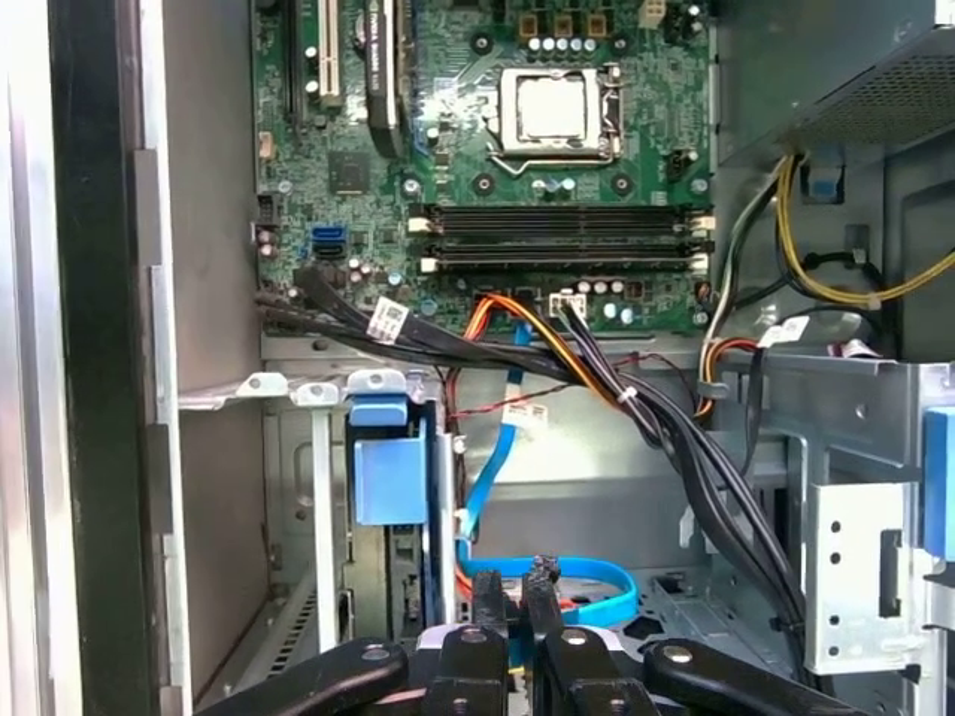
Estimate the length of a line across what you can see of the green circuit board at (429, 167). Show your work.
Actual size ≈ 24.1 cm
Edge pixels: (258, 167), (709, 167)
Size in the image = 709 - 258 = 451 px
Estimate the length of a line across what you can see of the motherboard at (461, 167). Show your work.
Actual size ≈ 24.1 cm
Edge pixels: (258, 167), (709, 167)
Size in the image = 709 - 258 = 451 px
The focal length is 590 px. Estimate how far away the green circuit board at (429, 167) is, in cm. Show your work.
Depth = focal length × actual size / size in the image = 590 × 24.1 / 451 = 31.5 cm
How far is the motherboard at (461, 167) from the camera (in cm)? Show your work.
Depth = focal length × actual size / size in the image = 590 × 24.1 / 451 = 31.5 cm
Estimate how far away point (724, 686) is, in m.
0.09
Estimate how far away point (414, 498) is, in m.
0.18
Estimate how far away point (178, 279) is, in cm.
22.3
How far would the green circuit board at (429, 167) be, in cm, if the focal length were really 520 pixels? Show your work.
Depth = focal length × actual size / size in the image = 520 × 24.1 / 451 = 27.8 cm
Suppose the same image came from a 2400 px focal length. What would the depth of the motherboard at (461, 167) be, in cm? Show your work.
Depth = focal length × actual size / size in the image = 2400 × 24.1 / 451 = 128.2 cm
